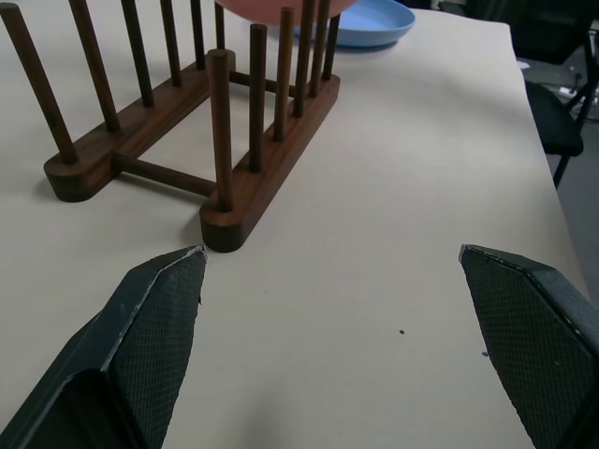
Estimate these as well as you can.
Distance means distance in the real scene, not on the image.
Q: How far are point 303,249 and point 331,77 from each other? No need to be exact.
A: I get 19 centimetres.
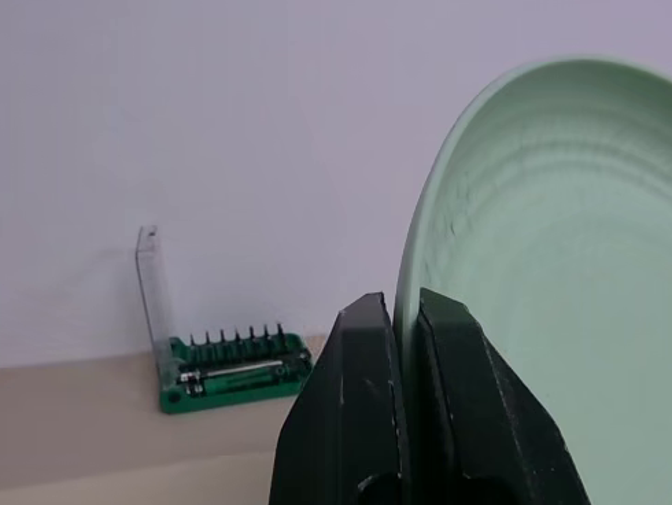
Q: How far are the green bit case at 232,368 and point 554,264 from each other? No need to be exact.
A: I get 46 centimetres.
